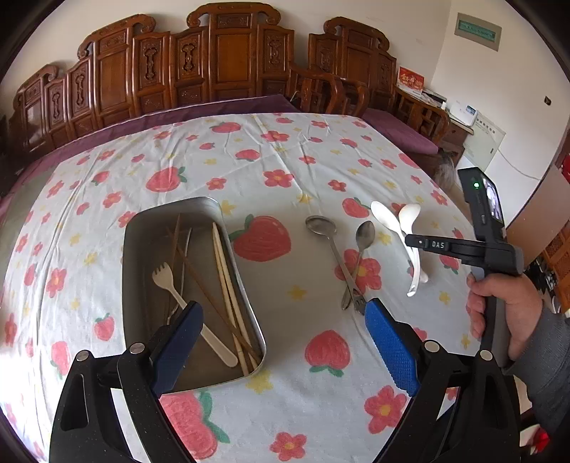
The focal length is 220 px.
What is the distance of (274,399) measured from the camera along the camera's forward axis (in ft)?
0.57

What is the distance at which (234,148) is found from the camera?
43.5 centimetres

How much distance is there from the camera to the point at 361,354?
209mm

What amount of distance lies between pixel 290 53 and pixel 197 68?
0.53 metres

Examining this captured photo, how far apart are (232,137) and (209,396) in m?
0.51

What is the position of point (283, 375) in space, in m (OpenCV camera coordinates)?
(-0.001, 0.133, 0.190)

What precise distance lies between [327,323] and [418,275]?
5.86 inches

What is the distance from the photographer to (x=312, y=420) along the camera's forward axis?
0.16m

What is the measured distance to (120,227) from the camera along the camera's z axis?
27.5 cm

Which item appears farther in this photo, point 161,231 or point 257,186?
point 257,186

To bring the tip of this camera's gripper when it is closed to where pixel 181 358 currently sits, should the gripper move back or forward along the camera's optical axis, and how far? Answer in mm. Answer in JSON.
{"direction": "back", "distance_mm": 50}

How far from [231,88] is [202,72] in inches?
8.00

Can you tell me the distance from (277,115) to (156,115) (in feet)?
2.36

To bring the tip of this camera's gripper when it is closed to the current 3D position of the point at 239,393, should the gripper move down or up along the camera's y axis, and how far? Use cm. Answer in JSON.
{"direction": "down", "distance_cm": 11.2}

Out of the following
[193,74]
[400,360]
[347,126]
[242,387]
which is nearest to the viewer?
[400,360]

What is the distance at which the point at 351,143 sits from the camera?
1.718ft

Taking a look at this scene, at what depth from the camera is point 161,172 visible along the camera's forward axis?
36.5 cm

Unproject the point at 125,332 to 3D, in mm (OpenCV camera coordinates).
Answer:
(-139, 79, 143)

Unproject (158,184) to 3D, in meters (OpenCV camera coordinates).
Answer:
(-0.229, -0.105, 0.342)

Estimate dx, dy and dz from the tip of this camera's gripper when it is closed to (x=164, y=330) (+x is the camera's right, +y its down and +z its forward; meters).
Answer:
(-0.053, 0.004, -0.050)

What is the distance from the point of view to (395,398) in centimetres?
17.5

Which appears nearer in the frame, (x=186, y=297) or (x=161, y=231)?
(x=186, y=297)

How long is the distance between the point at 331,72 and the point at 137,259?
144.2 cm

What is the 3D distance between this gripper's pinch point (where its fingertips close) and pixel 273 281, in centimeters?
12.6

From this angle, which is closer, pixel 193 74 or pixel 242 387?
pixel 242 387

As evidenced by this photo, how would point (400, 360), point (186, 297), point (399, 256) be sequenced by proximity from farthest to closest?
point (399, 256) → point (186, 297) → point (400, 360)

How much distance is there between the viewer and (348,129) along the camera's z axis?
1.946ft
